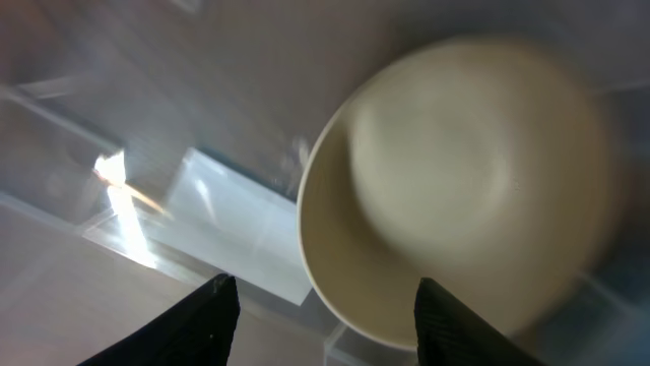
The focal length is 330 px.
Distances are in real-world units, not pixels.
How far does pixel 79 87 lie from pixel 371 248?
0.227 m

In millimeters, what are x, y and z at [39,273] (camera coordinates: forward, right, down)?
(246, -214, 70)

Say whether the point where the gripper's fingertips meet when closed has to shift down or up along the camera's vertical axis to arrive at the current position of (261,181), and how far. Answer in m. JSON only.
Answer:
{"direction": "up", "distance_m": 0.035}

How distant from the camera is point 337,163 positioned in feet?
0.755

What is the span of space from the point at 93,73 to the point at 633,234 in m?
0.442

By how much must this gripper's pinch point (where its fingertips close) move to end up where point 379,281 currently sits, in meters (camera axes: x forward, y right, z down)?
(0.137, 0.040, 0.035)

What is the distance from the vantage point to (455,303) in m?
0.075

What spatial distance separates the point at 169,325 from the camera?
0.205 feet

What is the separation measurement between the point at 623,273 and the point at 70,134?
0.462 m

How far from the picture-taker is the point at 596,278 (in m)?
0.293

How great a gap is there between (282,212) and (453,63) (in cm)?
15.6

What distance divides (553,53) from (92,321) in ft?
1.334

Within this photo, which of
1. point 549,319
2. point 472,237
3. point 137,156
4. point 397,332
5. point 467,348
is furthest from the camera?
point 549,319

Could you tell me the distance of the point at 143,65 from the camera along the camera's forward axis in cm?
21.4

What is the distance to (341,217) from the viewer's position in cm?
23.2

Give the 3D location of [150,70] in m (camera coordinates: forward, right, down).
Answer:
(0.215, -0.113, -0.073)

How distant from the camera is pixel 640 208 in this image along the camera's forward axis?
0.279 m

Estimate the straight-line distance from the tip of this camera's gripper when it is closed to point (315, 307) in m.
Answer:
0.190

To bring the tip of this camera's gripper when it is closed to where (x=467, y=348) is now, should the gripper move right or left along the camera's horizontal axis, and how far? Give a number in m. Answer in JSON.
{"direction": "right", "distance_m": 0.028}

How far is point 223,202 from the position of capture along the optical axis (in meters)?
0.242

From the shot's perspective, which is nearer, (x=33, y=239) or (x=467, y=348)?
(x=467, y=348)

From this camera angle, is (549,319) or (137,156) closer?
(137,156)

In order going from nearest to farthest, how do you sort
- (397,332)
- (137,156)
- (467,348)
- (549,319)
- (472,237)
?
(467,348), (397,332), (137,156), (472,237), (549,319)

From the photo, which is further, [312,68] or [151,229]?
[151,229]

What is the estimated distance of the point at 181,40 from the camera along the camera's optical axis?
212 mm

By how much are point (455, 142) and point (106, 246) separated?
0.270m

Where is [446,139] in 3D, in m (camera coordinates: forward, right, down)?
(0.239, 0.090, -0.030)
